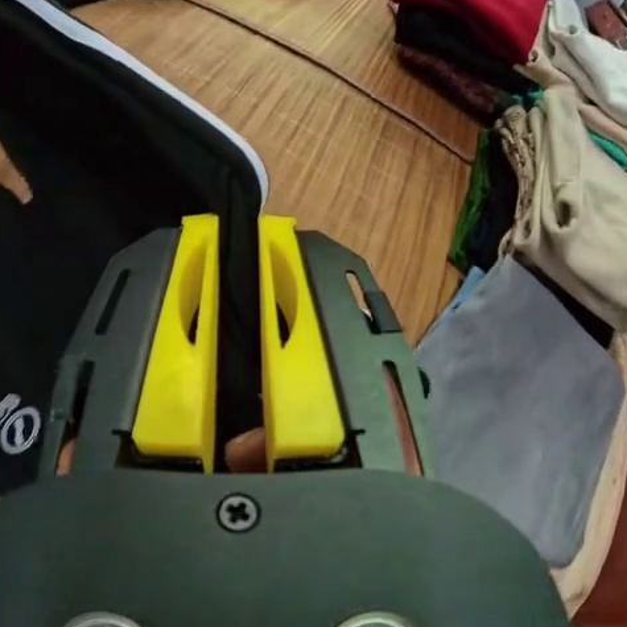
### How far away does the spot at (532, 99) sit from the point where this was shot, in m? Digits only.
0.524

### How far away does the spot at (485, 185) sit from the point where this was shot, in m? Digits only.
0.570

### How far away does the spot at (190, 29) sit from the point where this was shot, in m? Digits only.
0.434

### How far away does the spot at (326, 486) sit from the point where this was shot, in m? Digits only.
0.056

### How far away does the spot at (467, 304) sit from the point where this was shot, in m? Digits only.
0.472

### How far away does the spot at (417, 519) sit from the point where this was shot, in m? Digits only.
0.054

